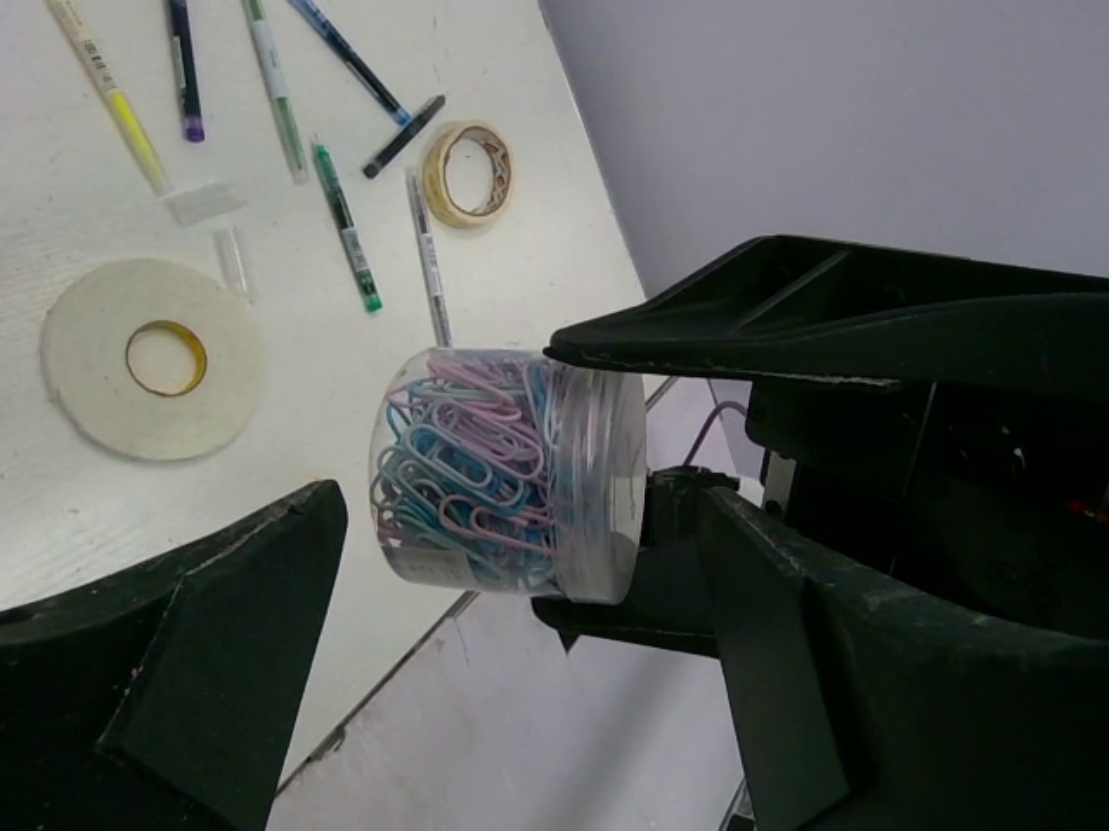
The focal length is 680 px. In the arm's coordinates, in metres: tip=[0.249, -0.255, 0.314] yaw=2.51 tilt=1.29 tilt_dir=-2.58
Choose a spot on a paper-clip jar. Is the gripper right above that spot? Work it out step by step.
Paper-clip jar: pixel (505, 476)
Spot straight below the gripper: (517, 498)
Error right in the picture ≈ -0.007 m
Error up in the picture ≈ 0.004 m
Picture right, in the arm's axes = (cos(yaw), sin(yaw)) = (cos(2.51), sin(2.51)) = (-0.807, 0.590)
Picture up, in the arm's axes = (-sin(yaw), cos(yaw)) = (-0.590, -0.807)
Move = error right * picture right + error up * picture up = -0.007 * (-0.807, 0.590) + 0.004 * (-0.590, -0.807) = (0.003, -0.007) m
Target = tip + move = (0.249, -0.255) + (0.003, -0.007) = (0.252, -0.262) m
Length of the move = sqrt(0.003^2 + (-0.007)^2) = 0.008 m
Lined up (within 0.02 m)? 0.008 < 0.02, so yes
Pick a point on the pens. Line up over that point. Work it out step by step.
Pens: pixel (349, 227)
Spot straight below the gripper: (517, 498)
Error right in the picture ≈ 0.135 m (measured in the arm's xy plane; from this camera angle, the point appears left of the landing spot)
Error up in the picture ≈ 0.218 m
Picture right, in the arm's axes = (cos(yaw), sin(yaw)) = (cos(2.51), sin(2.51)) = (-0.807, 0.590)
Picture up, in the arm's axes = (-sin(yaw), cos(yaw)) = (-0.590, -0.807)
Move = error right * picture right + error up * picture up = 0.135 * (-0.807, 0.590) + 0.218 * (-0.590, -0.807) = (-0.238, -0.096) m
Target = tip + move = (0.249, -0.255) + (-0.238, -0.096) = (0.011, -0.351) m
Length of the move = sqrt((-0.238)^2 + (-0.096)^2) = 0.257 m
Lined up before moving (within 0.02 m)? 0.257 >= 0.02, so no
